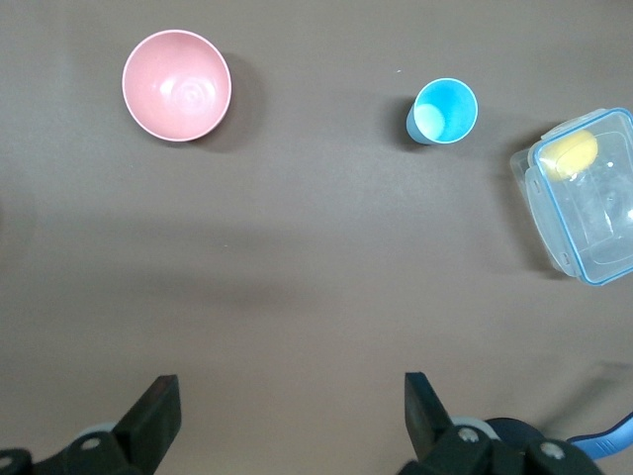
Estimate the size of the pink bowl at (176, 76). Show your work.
Actual size ≈ 13.8 cm
Edge pixels: (176, 30), (176, 141)
Apparent size = 141 − 30 = 111 px
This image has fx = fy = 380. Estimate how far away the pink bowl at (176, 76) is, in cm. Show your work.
Distance from the camera = focal length × actual size ÷ apparent size = 380 × 13.8 ÷ 111 = 47.2 cm
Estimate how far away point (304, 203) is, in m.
0.547
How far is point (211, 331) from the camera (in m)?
0.565
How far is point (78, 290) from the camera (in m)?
0.557
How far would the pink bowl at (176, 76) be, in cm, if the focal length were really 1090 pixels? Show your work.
Distance from the camera = focal length × actual size ÷ apparent size = 1090 × 13.8 ÷ 111 = 135.5 cm
